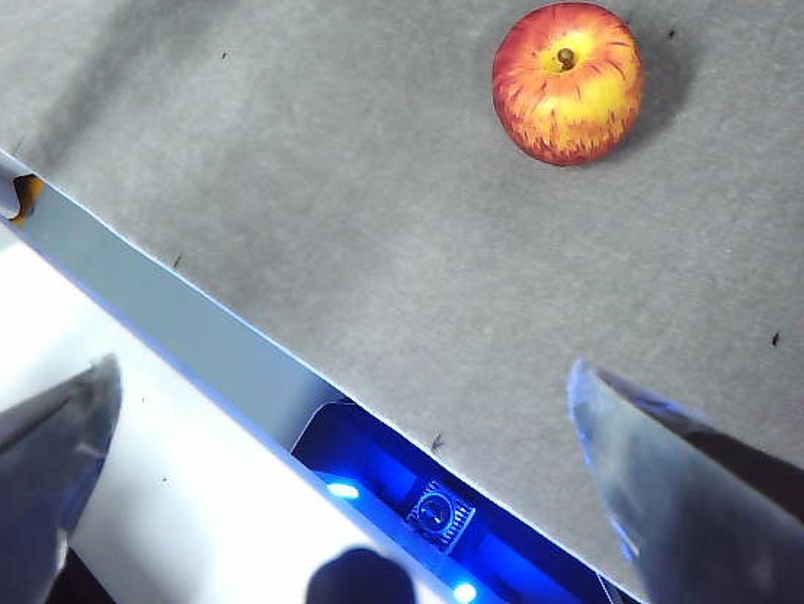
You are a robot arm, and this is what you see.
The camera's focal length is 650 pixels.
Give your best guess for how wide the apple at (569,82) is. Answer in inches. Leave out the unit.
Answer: 2.6
